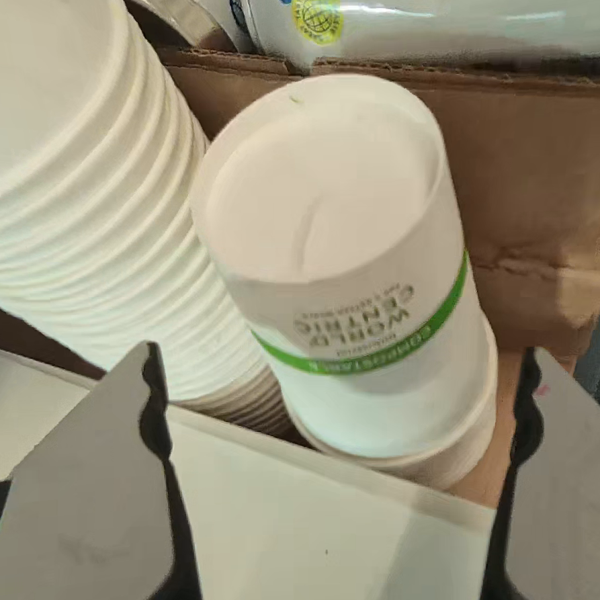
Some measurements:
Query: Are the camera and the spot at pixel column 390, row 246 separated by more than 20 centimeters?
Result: no
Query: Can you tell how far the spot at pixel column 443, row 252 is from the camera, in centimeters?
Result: 13.6 centimeters
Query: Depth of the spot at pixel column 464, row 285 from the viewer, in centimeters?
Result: 15.4 centimeters
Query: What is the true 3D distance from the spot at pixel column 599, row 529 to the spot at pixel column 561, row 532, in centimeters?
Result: 0.6 centimeters
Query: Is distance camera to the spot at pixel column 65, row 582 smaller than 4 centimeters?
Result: no
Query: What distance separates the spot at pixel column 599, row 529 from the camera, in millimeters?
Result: 71 millimeters
